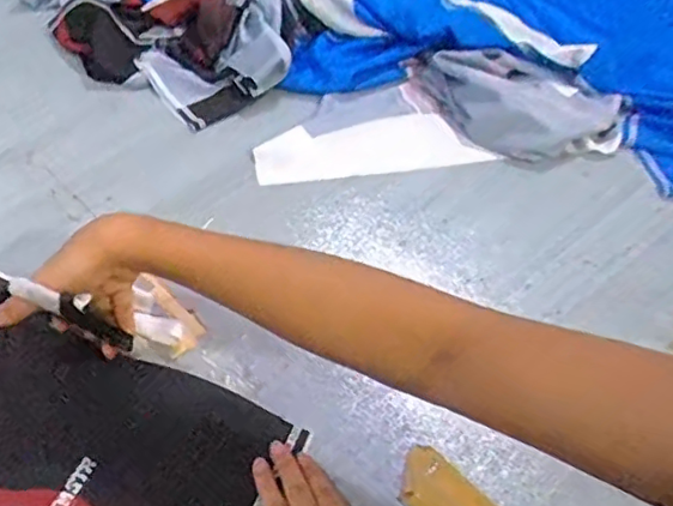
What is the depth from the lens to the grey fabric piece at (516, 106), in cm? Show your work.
Opposite edges: (408, 65), (617, 149)
Real span across the line of sight ≈ 22.7 cm
Span in the image = √((617 - 408)² + (149 - 65)²) = 225 px
Focal length ≈ 680 px
Depth = focal length · real span / span in the image = 680 · 22.7 / 225 = 68.6 cm
